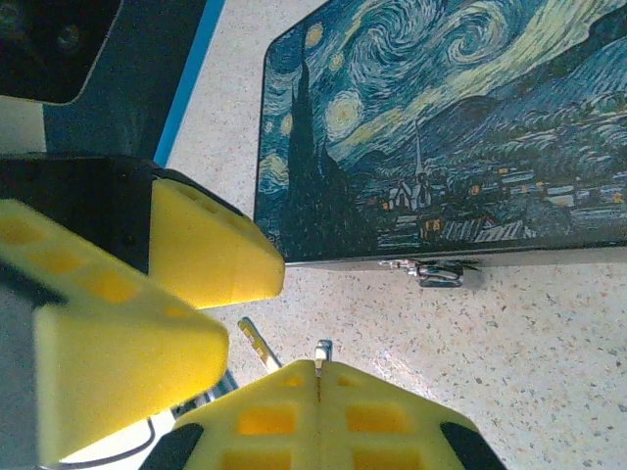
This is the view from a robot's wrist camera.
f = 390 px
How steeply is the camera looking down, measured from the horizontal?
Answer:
approx. 43 degrees
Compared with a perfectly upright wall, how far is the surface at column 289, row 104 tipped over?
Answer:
approx. 89 degrees
